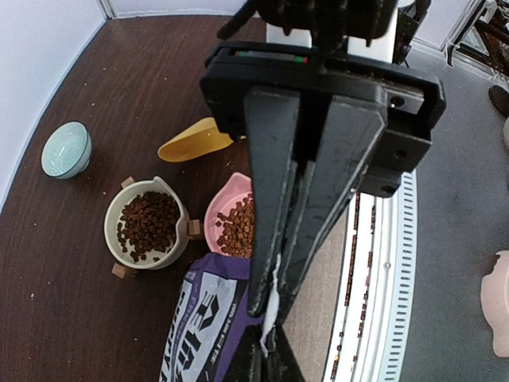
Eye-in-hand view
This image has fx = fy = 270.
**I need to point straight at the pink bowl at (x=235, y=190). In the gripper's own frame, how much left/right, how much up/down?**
left 4.0 cm, then down 5.7 cm

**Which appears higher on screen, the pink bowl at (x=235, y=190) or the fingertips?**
the pink bowl at (x=235, y=190)

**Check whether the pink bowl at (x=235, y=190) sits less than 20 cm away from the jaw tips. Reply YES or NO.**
NO

